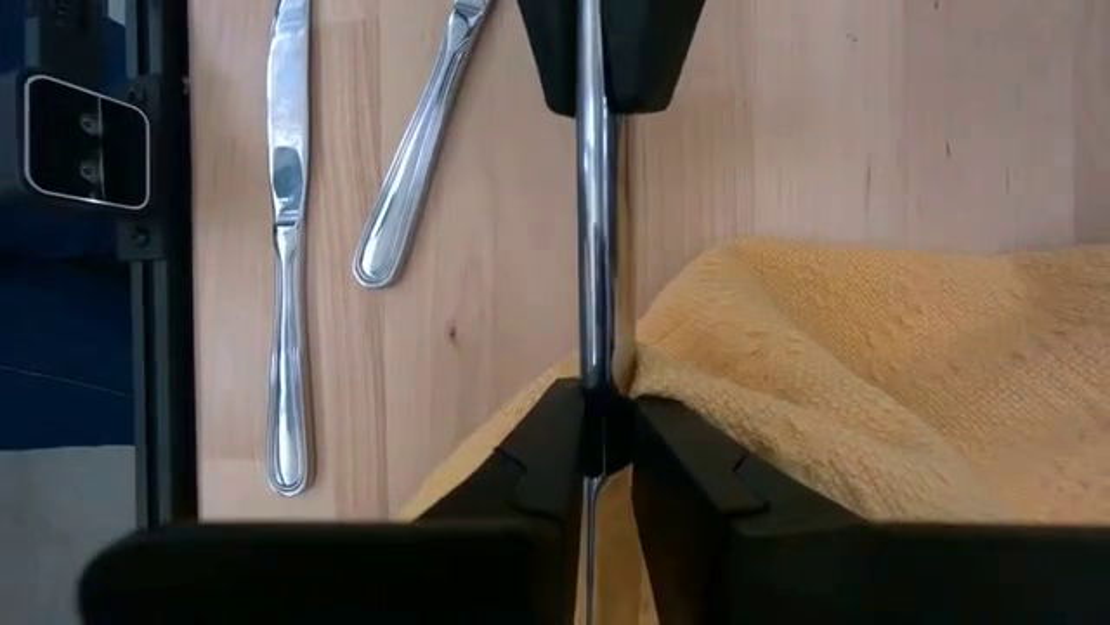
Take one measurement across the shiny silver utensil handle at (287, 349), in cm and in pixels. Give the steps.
Actual size: about 11.0 cm
Edges: (287, 226), (287, 495)
Size in the image = 495 - 226 = 269 px
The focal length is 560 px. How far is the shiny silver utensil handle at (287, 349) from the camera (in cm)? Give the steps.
Distance = focal length * actual size / size in the image = 560 * 11.0 / 269 = 22.9 cm
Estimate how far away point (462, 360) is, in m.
0.21
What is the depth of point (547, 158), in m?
0.21
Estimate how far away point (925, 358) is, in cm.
17.0
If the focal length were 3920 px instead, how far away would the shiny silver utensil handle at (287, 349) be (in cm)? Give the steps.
Distance = focal length * actual size / size in the image = 3920 * 11.0 / 269 = 160.3 cm
